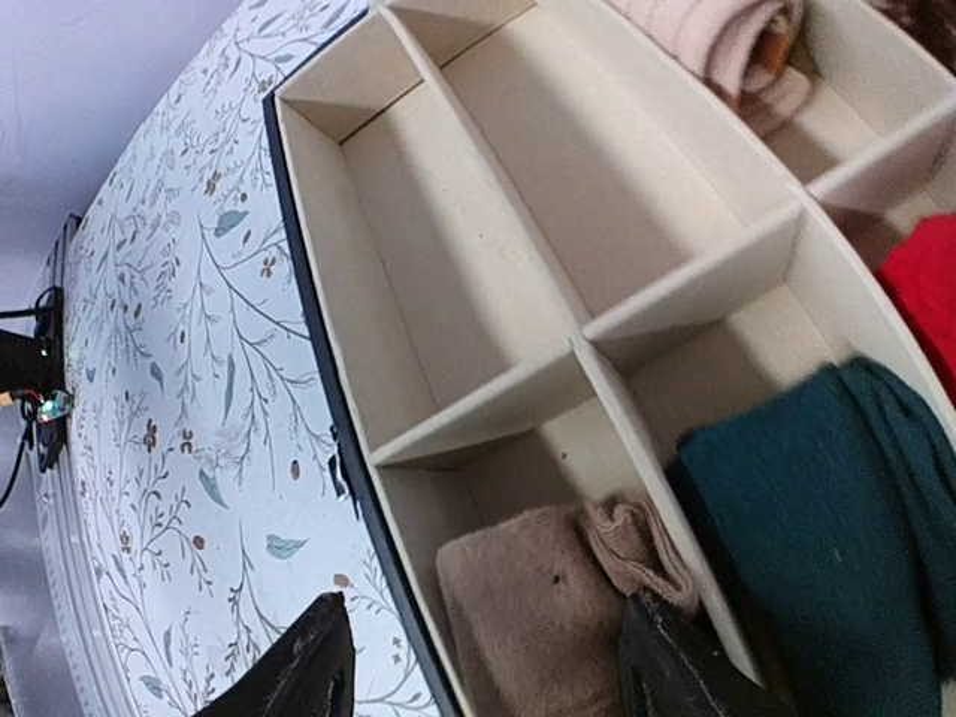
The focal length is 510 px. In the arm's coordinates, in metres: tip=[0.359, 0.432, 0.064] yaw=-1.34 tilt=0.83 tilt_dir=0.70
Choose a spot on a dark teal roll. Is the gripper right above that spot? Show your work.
Dark teal roll: at (817, 496)
Going straight down, the gripper lands at: (495, 612)
Offset right in the image ≈ 0.064 m
Offset up in the image ≈ 0.020 m
Image right, in the arm's axes = (cos(yaw), sin(yaw)) = (cos(-1.34), sin(-1.34)) = (0.229, -0.973)
Image up, in the arm's axes = (-sin(yaw), cos(yaw)) = (0.973, 0.229)
Move = offset right × image right + offset up × image up = 0.064 × (0.229, -0.973) + 0.020 × (0.973, 0.229) = (0.034, -0.058) m
New position = tip + move = (0.359, 0.432) + (0.034, -0.058) = (0.393, 0.374) m
Length of the move = √(0.034² + (-0.058)²) = 0.067 m
Lined up (within 0.02 m)? 0.067 ≥ 0.02, so no
